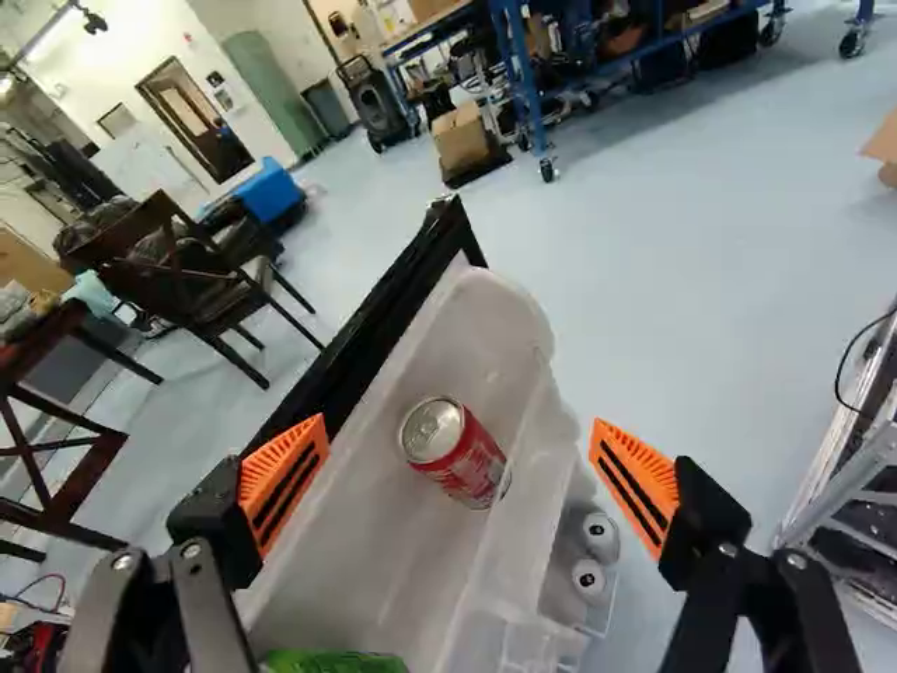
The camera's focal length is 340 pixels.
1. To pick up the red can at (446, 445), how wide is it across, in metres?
0.050 metres
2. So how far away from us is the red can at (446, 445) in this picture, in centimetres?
22.2 centimetres
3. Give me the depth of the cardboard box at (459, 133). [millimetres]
2436 millimetres
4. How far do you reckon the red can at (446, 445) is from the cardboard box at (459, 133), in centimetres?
275.4 centimetres
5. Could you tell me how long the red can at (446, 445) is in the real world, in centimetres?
9.3 centimetres
